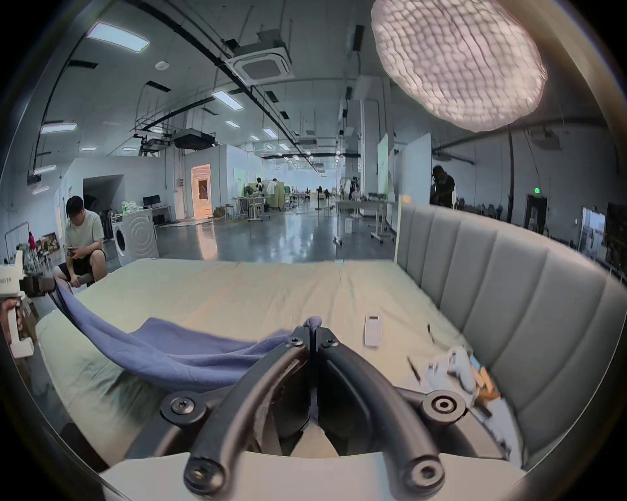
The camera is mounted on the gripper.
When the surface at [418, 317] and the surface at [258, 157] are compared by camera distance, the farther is the surface at [258, 157].
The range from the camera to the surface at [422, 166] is 2.21 m.
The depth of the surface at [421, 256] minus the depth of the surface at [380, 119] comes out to -4.09 m.
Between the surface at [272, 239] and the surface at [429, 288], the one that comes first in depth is the surface at [429, 288].
